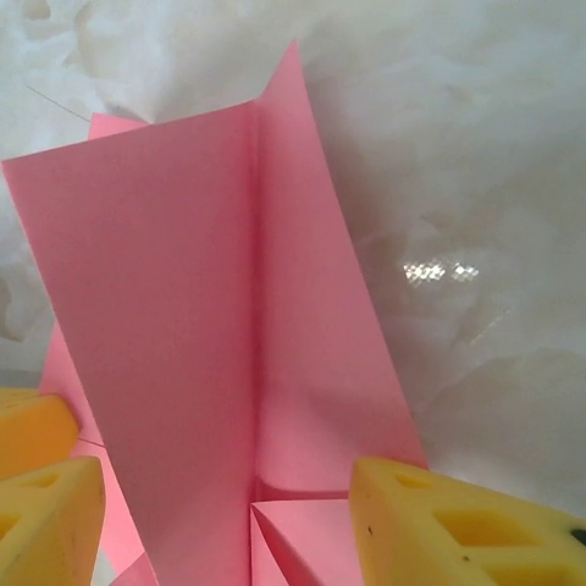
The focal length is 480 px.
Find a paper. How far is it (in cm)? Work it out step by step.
Position in the image: (195, 259)
Edges: (83, 390), (368, 301)
Span in the image = sqrt((368 - 83)**2 + (390 - 301)**2) = 299 px
True span ~ 6.2 cm
Distance = focal length * true span / span in the image = 480 * 6.2 / 299 = 10.0 cm
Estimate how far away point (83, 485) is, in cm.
8.3
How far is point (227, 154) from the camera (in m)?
0.11
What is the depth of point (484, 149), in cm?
9.7
